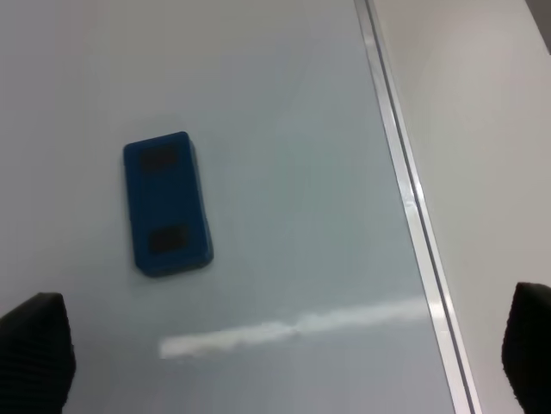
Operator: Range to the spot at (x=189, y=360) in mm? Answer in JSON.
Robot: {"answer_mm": 369}
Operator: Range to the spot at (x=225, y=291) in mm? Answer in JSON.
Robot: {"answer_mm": 390}
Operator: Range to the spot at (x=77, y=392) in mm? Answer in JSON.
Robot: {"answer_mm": 364}
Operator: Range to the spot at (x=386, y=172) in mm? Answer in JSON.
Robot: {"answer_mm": 425}
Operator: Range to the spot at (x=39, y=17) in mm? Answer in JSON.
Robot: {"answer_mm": 533}
